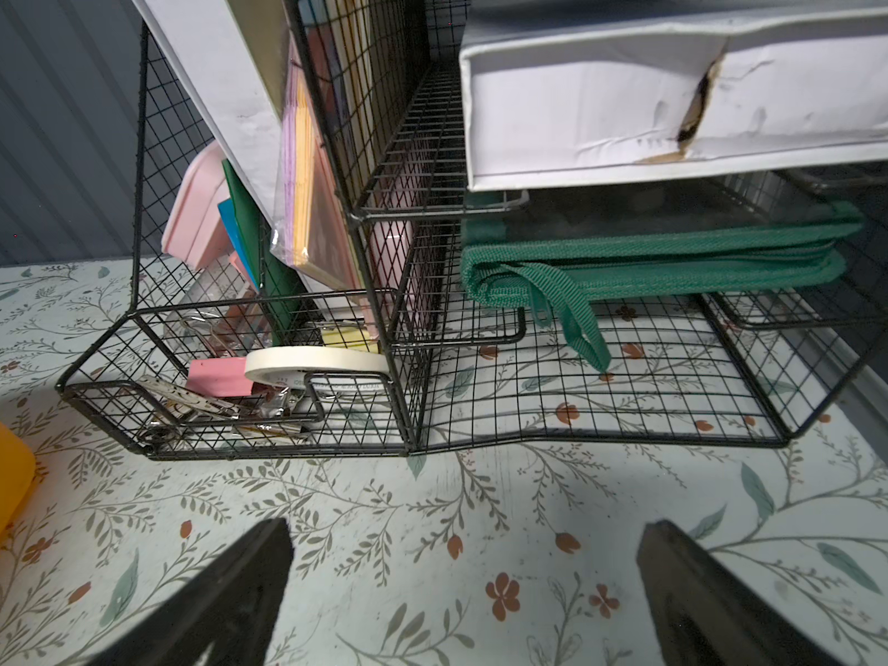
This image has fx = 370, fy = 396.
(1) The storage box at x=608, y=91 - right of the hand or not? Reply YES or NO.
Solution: YES.
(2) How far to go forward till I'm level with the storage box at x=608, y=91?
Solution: 8.1 centimeters.
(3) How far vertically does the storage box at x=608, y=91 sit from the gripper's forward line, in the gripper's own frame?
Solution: Up: 9.8 centimeters.
